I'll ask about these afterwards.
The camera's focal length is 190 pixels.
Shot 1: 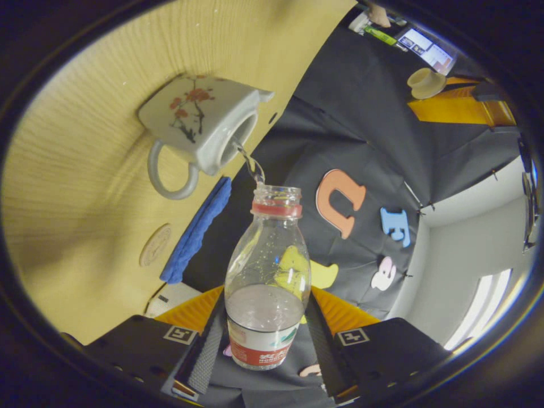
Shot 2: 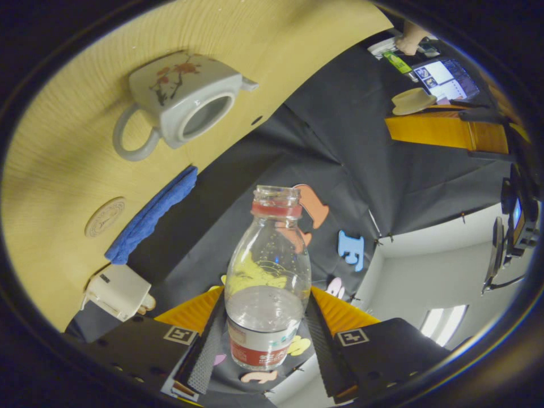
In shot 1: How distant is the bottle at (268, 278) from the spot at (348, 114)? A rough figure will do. 110 centimeters
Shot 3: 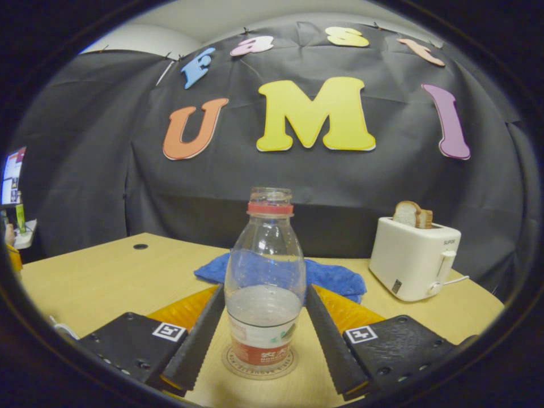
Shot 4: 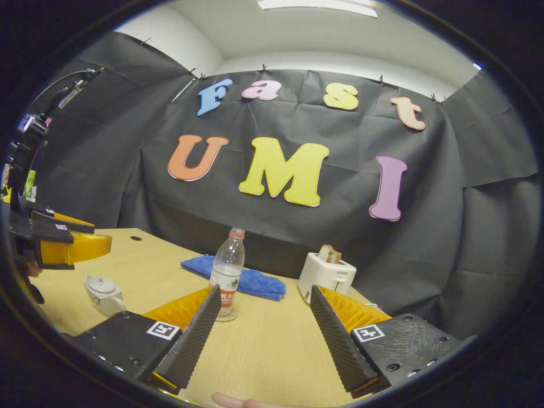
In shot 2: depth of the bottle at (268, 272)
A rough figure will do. 10 centimeters
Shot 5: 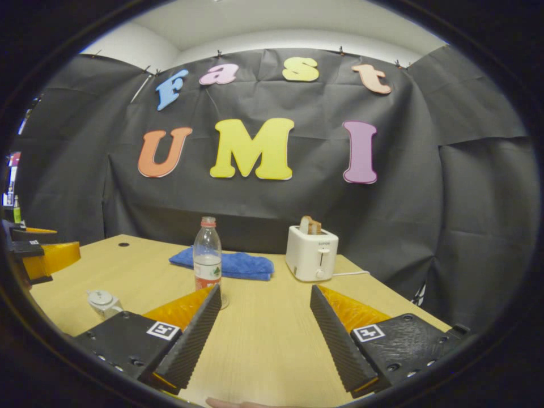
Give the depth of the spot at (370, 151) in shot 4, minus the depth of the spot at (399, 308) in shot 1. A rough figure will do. -28 centimeters
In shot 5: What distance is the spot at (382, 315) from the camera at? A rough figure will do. 8 centimeters
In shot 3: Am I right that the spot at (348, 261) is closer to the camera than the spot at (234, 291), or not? no
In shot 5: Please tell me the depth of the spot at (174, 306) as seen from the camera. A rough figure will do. 9 centimeters
